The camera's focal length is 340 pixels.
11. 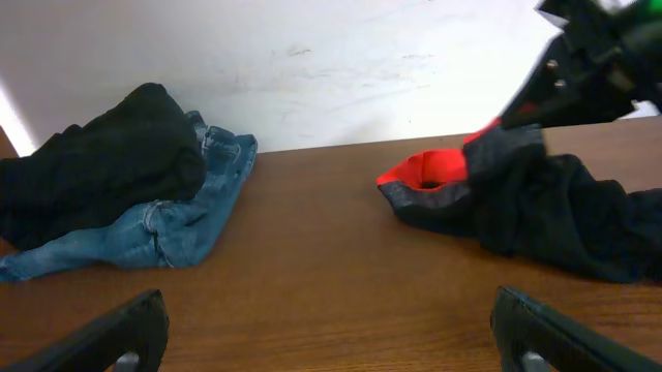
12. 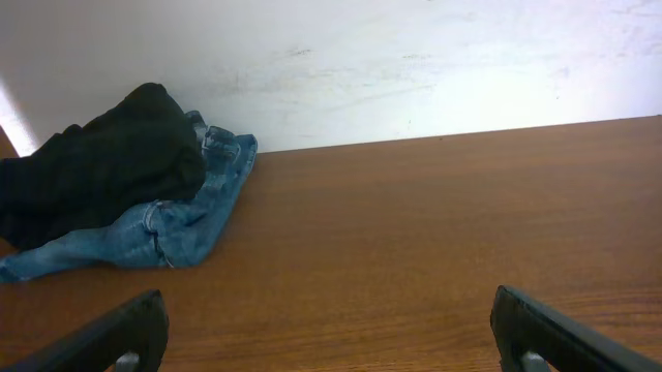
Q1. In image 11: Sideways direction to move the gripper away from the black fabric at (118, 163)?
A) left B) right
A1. B

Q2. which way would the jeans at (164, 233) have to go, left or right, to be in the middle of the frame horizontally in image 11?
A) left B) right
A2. B

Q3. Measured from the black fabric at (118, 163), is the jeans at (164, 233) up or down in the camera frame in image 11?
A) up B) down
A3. B

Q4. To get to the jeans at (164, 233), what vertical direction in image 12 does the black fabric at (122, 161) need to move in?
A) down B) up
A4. A

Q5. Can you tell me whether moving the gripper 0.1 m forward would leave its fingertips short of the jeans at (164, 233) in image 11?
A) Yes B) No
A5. A

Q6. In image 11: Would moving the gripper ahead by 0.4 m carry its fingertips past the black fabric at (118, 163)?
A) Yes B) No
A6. A

